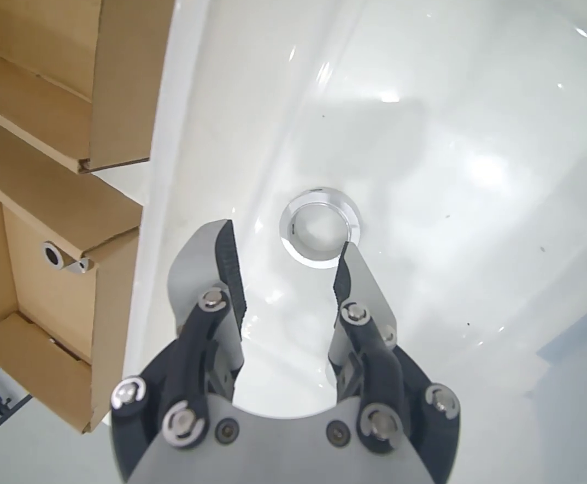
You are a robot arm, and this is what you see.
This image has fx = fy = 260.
Measured from the camera, point (488, 17) is 11 cm away.
From point (258, 66) to point (488, 17) it is 11 cm.
In the depth comparison of point (529, 233) and point (36, 473), the closer one is point (529, 233).
Of the two, point (485, 395) and point (361, 163), the farther is point (485, 395).
